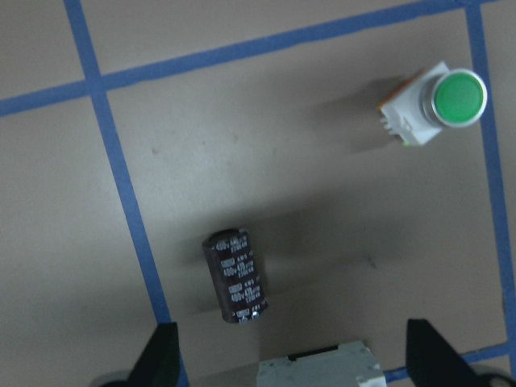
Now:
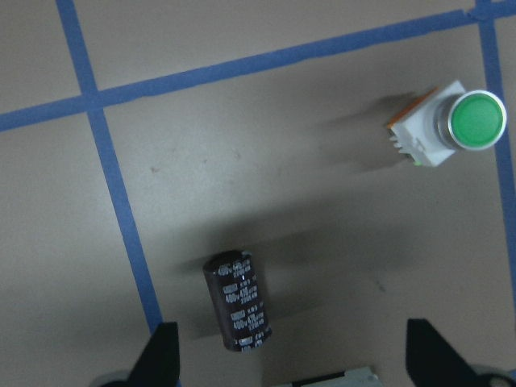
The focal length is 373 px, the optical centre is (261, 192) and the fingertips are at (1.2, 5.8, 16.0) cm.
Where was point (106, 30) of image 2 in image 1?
[108, 17]
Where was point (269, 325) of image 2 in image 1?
[266, 298]
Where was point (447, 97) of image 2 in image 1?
[431, 78]
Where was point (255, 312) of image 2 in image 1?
[251, 286]
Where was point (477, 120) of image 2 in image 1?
[459, 98]
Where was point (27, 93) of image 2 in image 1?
[32, 79]
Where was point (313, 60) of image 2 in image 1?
[306, 44]
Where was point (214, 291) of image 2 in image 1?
[212, 266]
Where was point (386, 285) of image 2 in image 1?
[378, 262]
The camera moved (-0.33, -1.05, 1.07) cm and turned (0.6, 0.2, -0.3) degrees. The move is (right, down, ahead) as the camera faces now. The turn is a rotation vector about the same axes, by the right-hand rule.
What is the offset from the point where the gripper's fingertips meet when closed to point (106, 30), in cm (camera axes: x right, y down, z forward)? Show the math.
In image 1: (108, 17)
Lens distortion: small
With the camera's turn undone = (108, 17) rotated by (-0.6, -0.2, 0.3) degrees = (108, 21)
Shift in y = 21 - 30 = -9 px, too small to triangulate
Depth by eye ~ 21.8 cm
Right of the camera = (x - centre x) * depth / focal length = (106 - 261) * 21.8 / 373 = -9.1 cm
Down from the camera = (y - centre y) * depth / focal length = (30 - 192) * 21.8 / 373 = -9.5 cm
Offset = (right, down, depth) - fingertips = (-9.1, -9.5, 21.8) - (1.2, 5.8, 16.0) = (-10.3, -15.3, 5.8) cm
Between the fingers? no
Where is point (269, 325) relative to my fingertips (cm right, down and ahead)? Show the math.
In image 1: (266, 298)
Lens distortion: small
With the camera's turn undone = (266, 298) rotated by (-0.6, -0.2, 0.3) degrees = (264, 302)
Shift in y = 302 - 325 = -23 px
Pixels from centre = 302 - 192 = 110 px
Depth = (focal length * move down - pixels from centre * move ahead) / shift = (373 * (-1.05) - 110 * 1.07) / (-23) = (-391.65 - 117.7) / (-23) = -509.35 / (-23) = 22.1 cm
Right of the camera = (x - centre x) * depth / focal length = (269 - 261) * 22.1 / 373 = 0.5 cm
Down from the camera = (y - centre y) * depth / focal length = (325 - 192) * 22.1 / 373 = 7.9 cm
Offset = (right, down, depth) - fingertips = (0.5, 7.9, 22.1) - (1.2, 5.8, 16.0) = (-0.7, 2.1, 6.1) cm
Between the fingers? no
